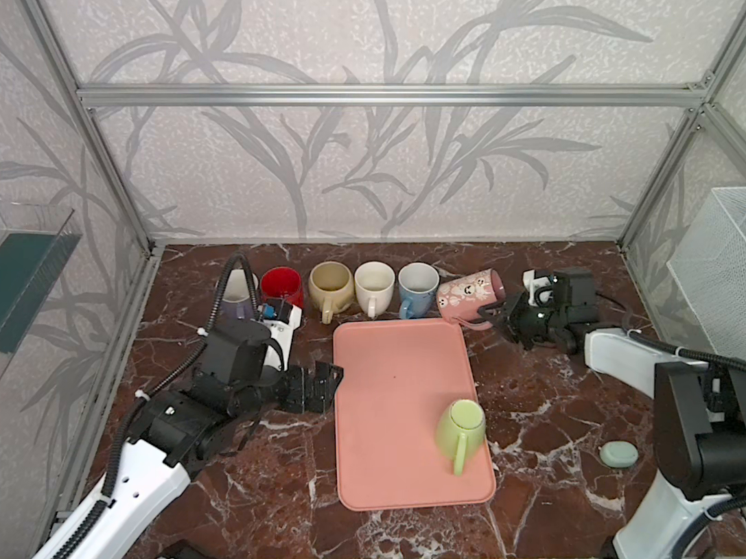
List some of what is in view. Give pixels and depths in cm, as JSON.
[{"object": "beige speckled round mug", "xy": [328, 283], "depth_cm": 110.6}]
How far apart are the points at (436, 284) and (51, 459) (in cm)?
78.9
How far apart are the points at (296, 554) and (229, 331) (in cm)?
45.1
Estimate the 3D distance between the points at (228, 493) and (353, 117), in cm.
74.9
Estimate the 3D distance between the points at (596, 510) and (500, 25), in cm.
85.2
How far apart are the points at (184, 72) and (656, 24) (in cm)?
85.8
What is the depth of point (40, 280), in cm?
69.2
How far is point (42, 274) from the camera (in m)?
0.70
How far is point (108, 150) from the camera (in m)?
1.05
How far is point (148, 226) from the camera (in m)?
1.23
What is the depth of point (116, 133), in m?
1.04
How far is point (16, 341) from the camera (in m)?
0.66
